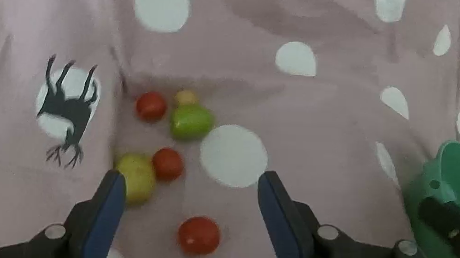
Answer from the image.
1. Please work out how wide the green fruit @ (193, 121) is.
4.1 cm wide.
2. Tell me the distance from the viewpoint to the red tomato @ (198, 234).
18.7 cm.
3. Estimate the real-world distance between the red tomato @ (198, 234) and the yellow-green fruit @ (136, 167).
Roughly 6.8 cm.
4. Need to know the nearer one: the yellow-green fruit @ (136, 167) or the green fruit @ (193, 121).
The yellow-green fruit is closer to the camera.
